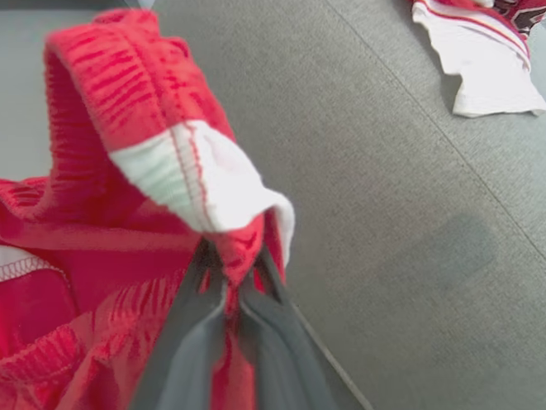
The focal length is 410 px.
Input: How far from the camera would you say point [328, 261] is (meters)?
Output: It's 0.380 m away.
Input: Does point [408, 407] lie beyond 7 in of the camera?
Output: yes
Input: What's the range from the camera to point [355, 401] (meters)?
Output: It's 0.429 m away.
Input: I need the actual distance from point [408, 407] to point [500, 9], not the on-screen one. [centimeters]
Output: Just about 38.4 cm.
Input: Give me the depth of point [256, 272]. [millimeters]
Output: Roughly 91 mm.
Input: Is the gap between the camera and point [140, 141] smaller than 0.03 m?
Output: no
